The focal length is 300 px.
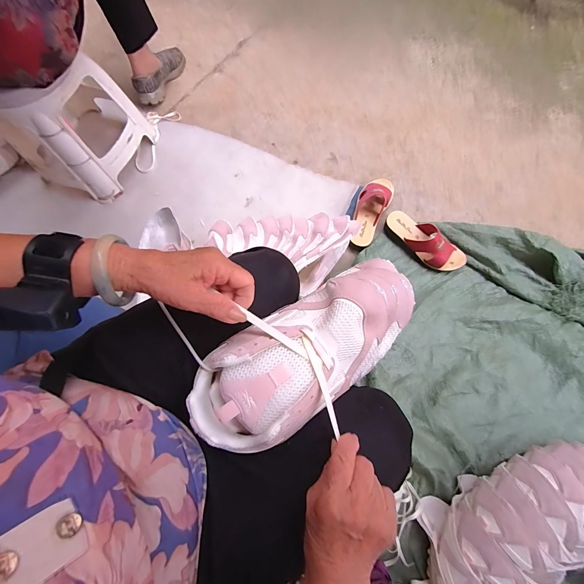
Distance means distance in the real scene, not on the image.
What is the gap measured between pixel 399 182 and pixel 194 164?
24.08 inches

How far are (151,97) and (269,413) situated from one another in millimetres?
1077

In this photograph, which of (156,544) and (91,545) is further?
(156,544)

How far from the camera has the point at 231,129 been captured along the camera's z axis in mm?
966

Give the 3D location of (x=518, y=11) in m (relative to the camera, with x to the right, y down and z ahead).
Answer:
(0.806, -0.997, 1.084)

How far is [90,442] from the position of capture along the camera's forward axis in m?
0.234

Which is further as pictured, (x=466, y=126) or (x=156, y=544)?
(x=466, y=126)

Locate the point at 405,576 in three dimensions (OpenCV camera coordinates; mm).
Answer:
(235, 589, 620)

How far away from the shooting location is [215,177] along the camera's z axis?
2.936 ft

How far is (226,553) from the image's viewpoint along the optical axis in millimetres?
288

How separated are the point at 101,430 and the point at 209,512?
0.135m

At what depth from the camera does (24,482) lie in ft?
0.594

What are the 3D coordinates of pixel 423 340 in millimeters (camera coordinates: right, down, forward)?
(331, 122, 761)

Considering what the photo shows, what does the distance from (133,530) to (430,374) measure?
0.676 meters

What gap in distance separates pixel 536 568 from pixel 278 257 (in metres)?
0.681

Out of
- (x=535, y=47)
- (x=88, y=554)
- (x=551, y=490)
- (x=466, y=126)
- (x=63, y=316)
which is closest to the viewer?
(x=88, y=554)

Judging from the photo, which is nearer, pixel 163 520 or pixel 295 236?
pixel 163 520

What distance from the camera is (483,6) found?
109.5 cm

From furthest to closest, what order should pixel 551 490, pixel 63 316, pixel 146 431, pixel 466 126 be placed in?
pixel 466 126
pixel 551 490
pixel 146 431
pixel 63 316

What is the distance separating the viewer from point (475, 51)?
3.400ft

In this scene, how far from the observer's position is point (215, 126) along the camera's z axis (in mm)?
971

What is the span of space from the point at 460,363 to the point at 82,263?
2.541ft

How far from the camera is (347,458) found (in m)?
0.272
